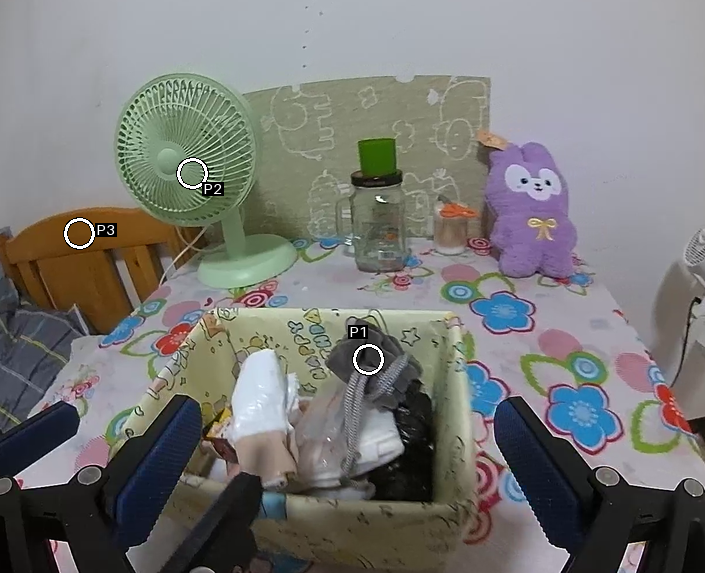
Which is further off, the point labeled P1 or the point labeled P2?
The point labeled P2

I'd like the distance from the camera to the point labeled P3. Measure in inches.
About 27.8 inches

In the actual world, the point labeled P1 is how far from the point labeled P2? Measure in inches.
About 13.1 inches

